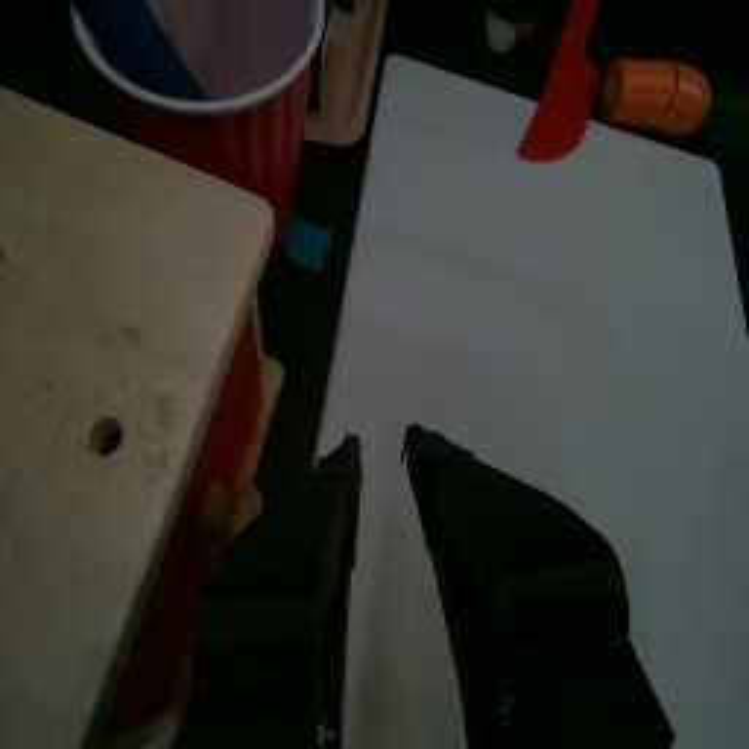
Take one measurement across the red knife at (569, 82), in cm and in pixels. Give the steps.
Actual size ≈ 3.6 cm
Opposite edges: (550, 76), (594, 92)
Size in pixels = √((594 − 550)² + (92 − 76)²) = 47 px
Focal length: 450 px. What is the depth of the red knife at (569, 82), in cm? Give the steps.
Depth = focal length × actual size / size in pixels = 450 × 3.6 / 47 = 34.5 cm
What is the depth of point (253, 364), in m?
0.192
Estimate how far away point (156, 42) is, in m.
0.185
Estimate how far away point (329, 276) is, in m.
0.267
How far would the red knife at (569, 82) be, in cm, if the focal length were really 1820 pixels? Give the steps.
Depth = focal length × actual size / size in pixels = 1820 × 3.6 / 47 = 139.4 cm
